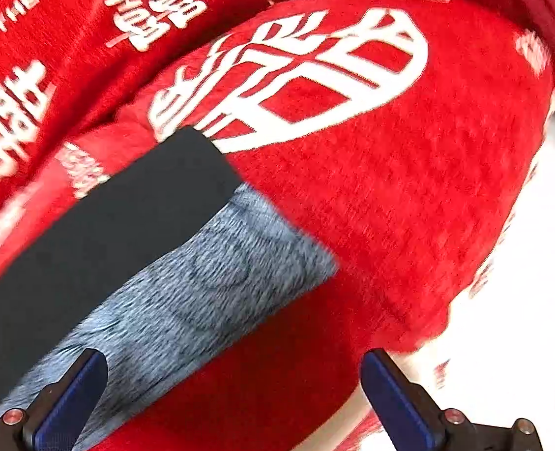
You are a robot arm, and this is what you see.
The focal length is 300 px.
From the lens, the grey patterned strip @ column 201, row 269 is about 139 millimetres away.
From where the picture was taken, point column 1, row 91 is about 296 millimetres away.
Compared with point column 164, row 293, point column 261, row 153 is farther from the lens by 68 millimetres.
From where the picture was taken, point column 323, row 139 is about 191 millimetres away.
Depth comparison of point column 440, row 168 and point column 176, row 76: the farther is point column 176, row 76.
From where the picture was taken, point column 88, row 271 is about 139 millimetres away.
